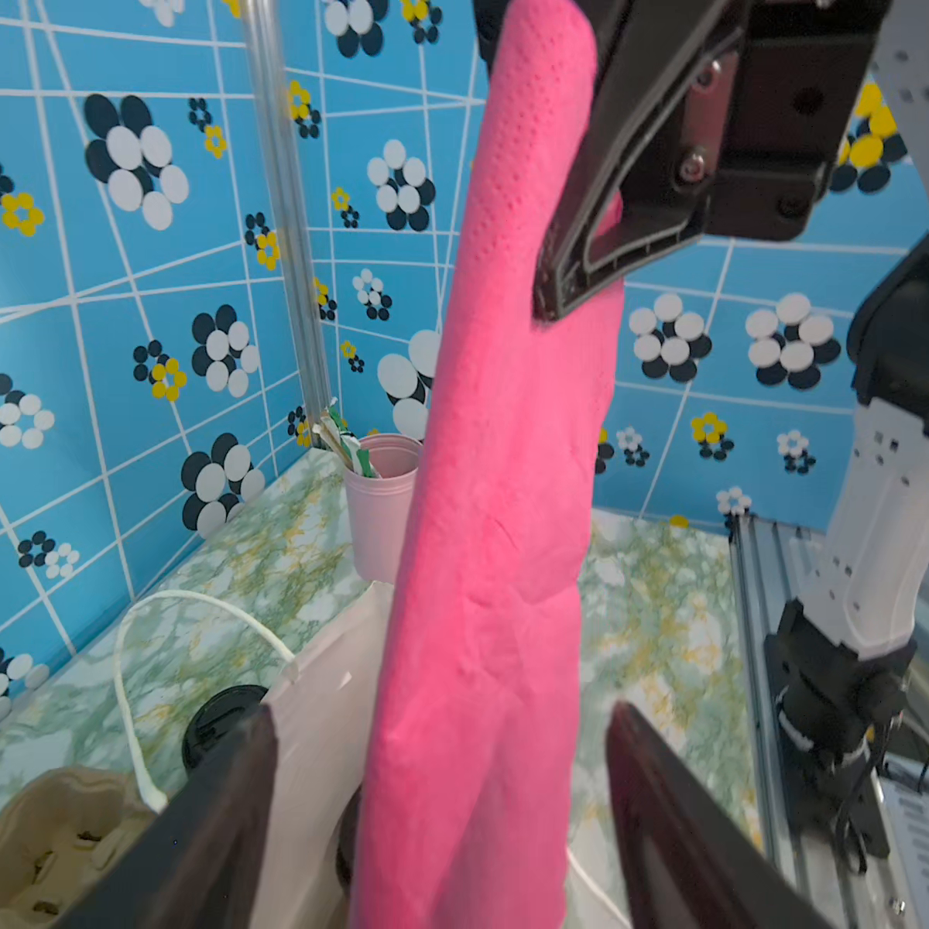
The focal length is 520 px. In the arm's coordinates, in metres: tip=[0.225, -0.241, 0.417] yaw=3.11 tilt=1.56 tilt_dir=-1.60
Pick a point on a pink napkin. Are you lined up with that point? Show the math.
Pink napkin: pixel (464, 821)
Going straight down, the gripper lands at: (433, 729)
Offset right in the picture ~ 0.005 m
Offset up in the picture ~ -0.002 m
Picture right, in the arm's axes = (cos(yaw), sin(yaw)) = (cos(3.11), sin(3.11)) = (-1.000, 0.032)
Picture up, in the arm's axes = (-sin(yaw), cos(yaw)) = (-0.032, -1.000)
Move = offset right * picture right + offset up * picture up = 0.005 * (-1.000, 0.032) + (-0.002) * (-0.032, -1.000) = (-0.005, 0.002) m
Target = tip + move = (0.225, -0.241) + (-0.005, 0.002) = (0.220, -0.239) m
Length of the move = sqrt((-0.005)**2 + 0.002**2) = 0.005 m
Lined up (within 0.02 m)? 0.005 < 0.02, so yes
